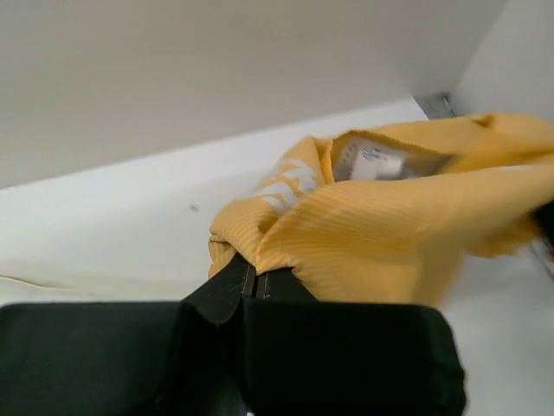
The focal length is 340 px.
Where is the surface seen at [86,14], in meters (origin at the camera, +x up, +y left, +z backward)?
(0.237, 0.229, -0.405)

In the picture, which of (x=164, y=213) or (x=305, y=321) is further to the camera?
(x=164, y=213)

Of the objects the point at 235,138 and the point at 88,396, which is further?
the point at 235,138

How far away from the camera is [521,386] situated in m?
0.474

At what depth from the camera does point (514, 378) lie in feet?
1.572

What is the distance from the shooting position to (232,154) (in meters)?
0.670

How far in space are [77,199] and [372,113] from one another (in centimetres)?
61.0

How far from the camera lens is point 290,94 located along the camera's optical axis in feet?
2.046

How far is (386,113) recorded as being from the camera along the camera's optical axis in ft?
2.394

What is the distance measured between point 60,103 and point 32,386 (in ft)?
1.917

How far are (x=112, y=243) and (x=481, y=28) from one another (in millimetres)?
762

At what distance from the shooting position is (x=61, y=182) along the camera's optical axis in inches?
24.91

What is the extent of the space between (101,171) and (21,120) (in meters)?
0.162

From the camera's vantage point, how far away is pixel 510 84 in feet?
2.076

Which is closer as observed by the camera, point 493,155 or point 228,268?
point 228,268

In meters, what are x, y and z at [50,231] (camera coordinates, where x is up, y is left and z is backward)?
(-0.036, 0.391, -0.581)

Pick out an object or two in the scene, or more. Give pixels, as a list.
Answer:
- cloth [389,225]

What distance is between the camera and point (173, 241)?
575 millimetres
